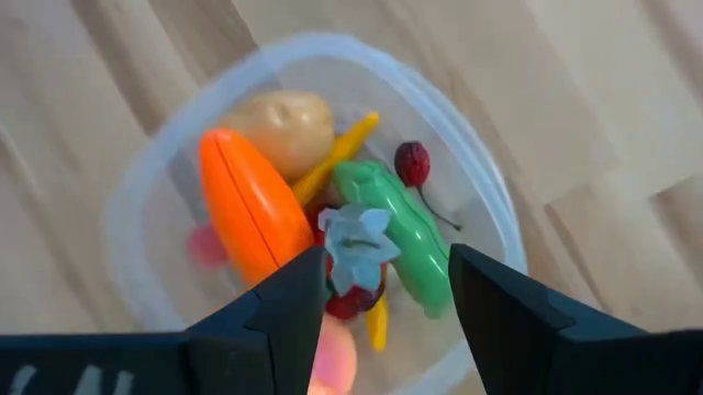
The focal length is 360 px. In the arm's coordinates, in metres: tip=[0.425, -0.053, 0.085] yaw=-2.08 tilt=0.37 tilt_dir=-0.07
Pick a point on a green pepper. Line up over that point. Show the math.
Green pepper: at (401, 247)
Spot straight below the gripper: (399, 235)
Error right in the image: about 0.001 m
Error up in the image: about -0.006 m
Image right, in the arm's axes = (cos(yaw), sin(yaw)) = (cos(-2.08), sin(-2.08)) = (-0.487, -0.873)
Image up, in the arm's axes = (-sin(yaw), cos(yaw)) = (0.873, -0.487)
Move = error right * image right + error up * image up = 0.001 * (-0.487, -0.873) + (-0.006) * (0.873, -0.487) = (-0.006, 0.002) m
Goal = tip + move = (0.425, -0.053) + (-0.006, 0.002) = (0.419, -0.051) m
Distance to move = sqrt((-0.006)^2 + 0.002^2) = 0.006 m
Lined up already (within 0.02 m)? 0.006 < 0.02, so yes
